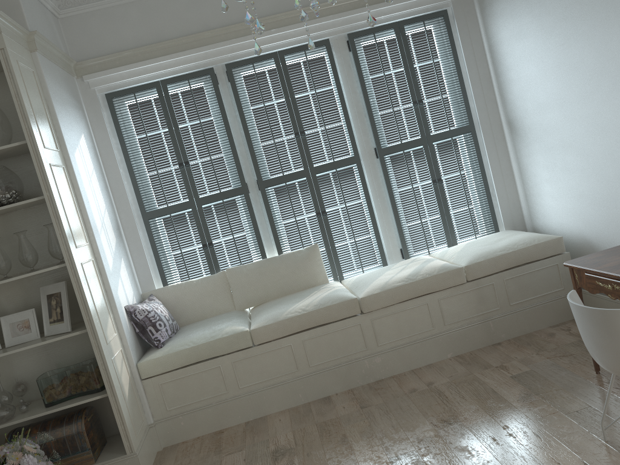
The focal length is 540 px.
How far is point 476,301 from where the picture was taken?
3.84 metres

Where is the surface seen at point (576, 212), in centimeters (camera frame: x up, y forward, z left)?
(15, 386, -192)

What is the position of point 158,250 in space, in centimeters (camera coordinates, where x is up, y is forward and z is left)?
(-15, 429, 121)

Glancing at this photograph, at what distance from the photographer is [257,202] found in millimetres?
4410

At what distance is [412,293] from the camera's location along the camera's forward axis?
375 centimetres

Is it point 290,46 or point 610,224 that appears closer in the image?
point 610,224

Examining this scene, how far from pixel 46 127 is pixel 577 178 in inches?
138

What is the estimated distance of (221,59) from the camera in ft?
14.0

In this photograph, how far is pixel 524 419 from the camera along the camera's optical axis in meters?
2.78

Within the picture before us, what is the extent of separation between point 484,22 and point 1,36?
137 inches

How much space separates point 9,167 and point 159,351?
152 cm

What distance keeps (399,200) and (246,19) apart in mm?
3137

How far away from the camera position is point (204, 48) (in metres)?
4.21

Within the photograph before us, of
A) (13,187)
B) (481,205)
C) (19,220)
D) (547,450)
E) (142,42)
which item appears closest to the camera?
(547,450)

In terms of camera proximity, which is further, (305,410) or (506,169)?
(506,169)

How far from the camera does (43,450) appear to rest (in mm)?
3167

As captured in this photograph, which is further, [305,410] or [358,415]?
[305,410]

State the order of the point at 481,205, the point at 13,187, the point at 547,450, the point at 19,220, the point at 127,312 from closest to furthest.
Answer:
the point at 547,450, the point at 13,187, the point at 19,220, the point at 127,312, the point at 481,205

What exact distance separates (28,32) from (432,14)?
3.01 metres

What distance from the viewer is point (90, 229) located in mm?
3469

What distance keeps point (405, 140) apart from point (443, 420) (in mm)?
2329

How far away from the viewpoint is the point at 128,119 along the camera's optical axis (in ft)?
13.8

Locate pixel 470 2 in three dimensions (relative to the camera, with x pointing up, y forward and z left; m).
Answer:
(1.91, 4.46, -1.33)
